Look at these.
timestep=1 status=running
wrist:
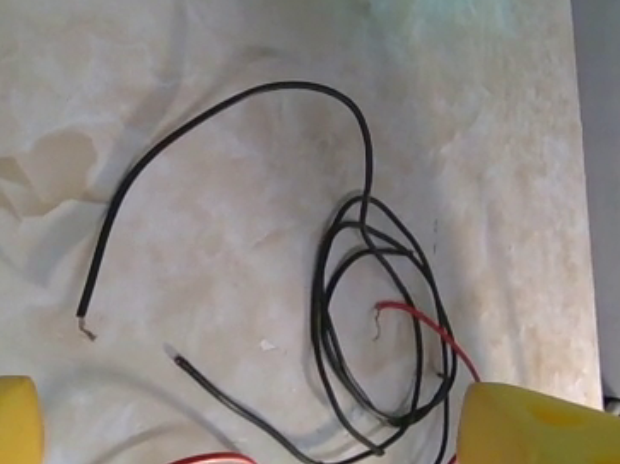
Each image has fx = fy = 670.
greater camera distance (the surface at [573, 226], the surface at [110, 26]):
The surface at [573, 226]
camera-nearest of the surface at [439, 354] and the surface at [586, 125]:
The surface at [439, 354]
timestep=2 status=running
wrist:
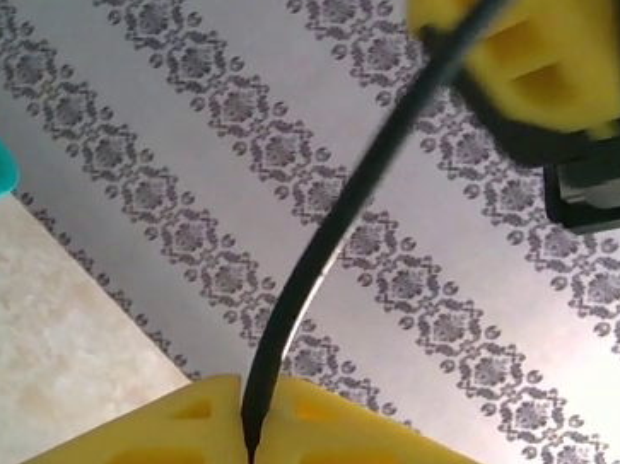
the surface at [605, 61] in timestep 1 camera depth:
0.722 meters
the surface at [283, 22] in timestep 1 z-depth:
0.311 meters
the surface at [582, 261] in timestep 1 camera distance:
0.666 meters
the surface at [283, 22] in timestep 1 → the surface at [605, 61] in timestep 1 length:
0.529 meters
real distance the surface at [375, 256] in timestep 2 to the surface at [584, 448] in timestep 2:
0.279 meters
